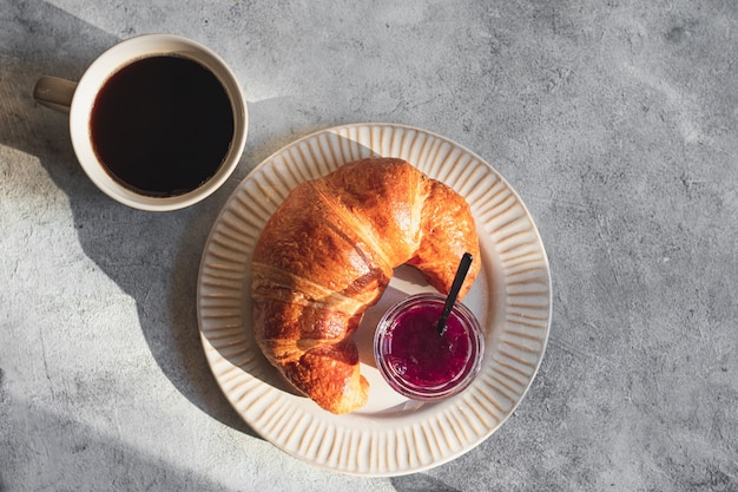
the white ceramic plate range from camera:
26.4 inches
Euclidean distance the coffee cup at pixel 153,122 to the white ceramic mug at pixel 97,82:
1.5 inches
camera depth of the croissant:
23.8 inches
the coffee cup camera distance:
24.9 inches
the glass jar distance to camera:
25.0 inches
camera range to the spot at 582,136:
27.6 inches
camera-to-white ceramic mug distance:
24.4 inches
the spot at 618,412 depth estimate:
27.5 inches
